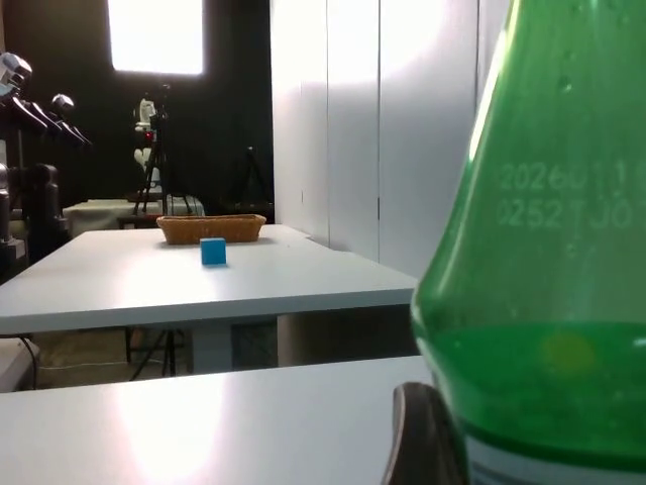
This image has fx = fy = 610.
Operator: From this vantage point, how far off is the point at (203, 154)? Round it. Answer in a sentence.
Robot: Its depth is about 4.1m.
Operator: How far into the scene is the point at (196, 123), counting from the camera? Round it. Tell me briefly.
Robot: Estimated at 4.1m.
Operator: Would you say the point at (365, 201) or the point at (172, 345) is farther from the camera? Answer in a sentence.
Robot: The point at (172, 345) is the more distant one.
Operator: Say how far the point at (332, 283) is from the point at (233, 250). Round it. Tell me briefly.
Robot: Roughly 0.5m in a straight line.
